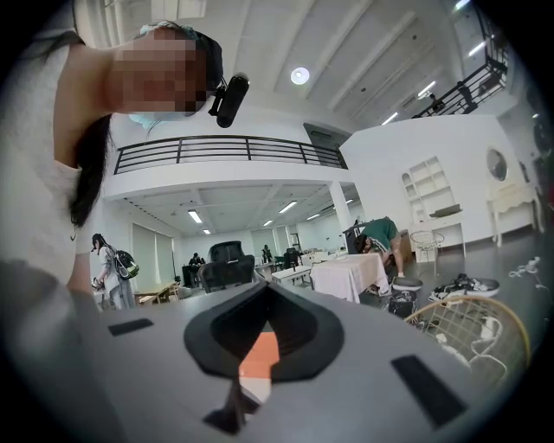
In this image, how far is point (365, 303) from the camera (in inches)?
48.29

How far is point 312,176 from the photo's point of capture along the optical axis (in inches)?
109.18

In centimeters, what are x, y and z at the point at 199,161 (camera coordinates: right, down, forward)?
(-147.1, -116.0, 222.4)

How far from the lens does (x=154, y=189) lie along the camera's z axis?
183.9cm

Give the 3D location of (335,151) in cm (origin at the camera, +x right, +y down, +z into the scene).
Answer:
(182.0, -207.3, 347.0)

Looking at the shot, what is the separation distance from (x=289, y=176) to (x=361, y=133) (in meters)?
2.32

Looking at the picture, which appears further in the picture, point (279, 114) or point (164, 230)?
point (164, 230)

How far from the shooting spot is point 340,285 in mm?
1179

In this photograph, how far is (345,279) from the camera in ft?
3.72

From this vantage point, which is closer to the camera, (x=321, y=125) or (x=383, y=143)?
(x=383, y=143)

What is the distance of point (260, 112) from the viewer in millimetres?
2990

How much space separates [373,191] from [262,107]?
364.9 cm

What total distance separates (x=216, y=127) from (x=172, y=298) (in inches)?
178.05

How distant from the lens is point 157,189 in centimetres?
186.0

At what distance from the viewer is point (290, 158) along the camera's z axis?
292.6 centimetres

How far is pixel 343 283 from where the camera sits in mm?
1156

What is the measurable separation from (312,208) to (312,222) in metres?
0.57

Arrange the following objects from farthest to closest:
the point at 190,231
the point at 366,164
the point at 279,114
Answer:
the point at 190,231
the point at 279,114
the point at 366,164

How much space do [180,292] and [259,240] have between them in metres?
3.08

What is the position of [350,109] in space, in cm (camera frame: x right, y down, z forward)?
(265.0, -392.5, 340.0)

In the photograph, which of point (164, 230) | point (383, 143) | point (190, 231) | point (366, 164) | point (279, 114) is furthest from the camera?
point (190, 231)

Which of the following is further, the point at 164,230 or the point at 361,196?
the point at 164,230

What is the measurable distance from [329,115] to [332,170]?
8.218ft
